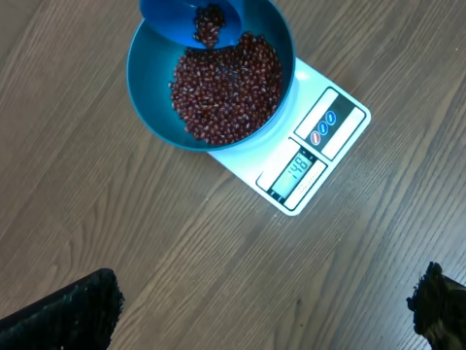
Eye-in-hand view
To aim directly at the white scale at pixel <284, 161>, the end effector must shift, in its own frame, down.
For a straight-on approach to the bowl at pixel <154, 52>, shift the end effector 127 mm left and 42 mm up.
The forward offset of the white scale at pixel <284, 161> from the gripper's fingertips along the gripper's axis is 263 mm.
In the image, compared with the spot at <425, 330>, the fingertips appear higher.
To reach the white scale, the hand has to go right.
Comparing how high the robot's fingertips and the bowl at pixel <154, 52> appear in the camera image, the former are lower.
